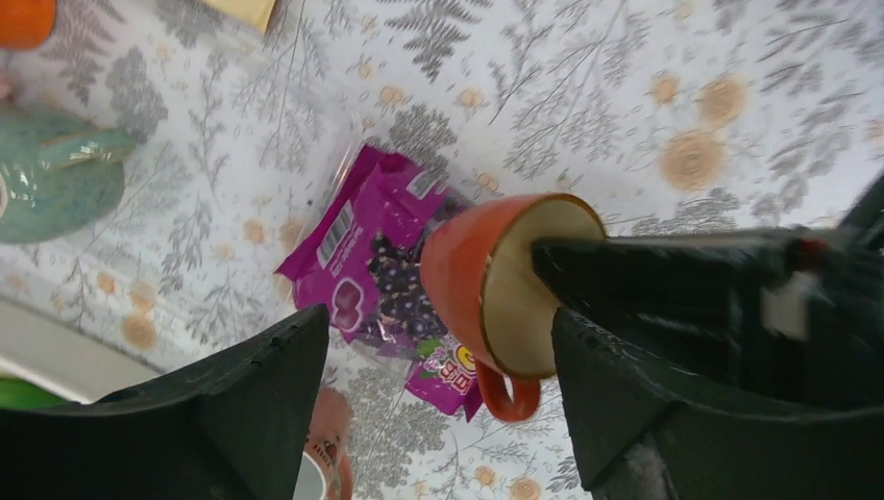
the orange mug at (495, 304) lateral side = right
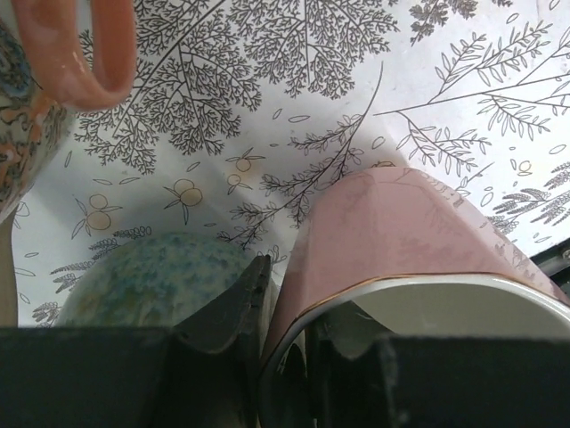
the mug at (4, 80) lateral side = left
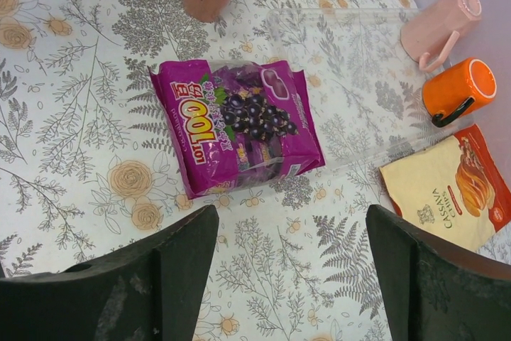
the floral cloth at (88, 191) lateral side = left
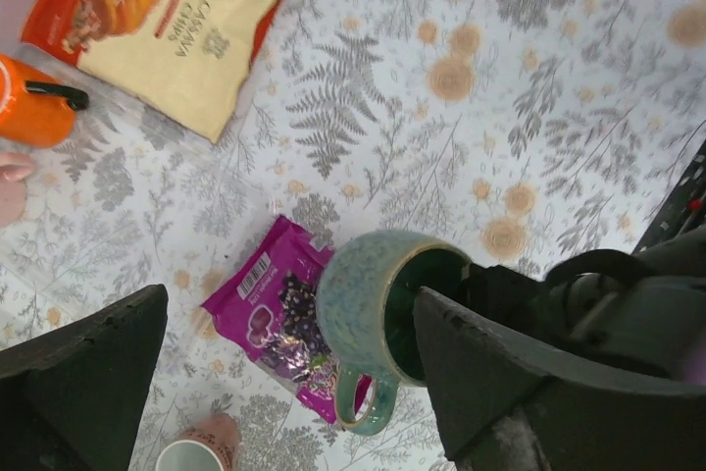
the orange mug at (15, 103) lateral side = left
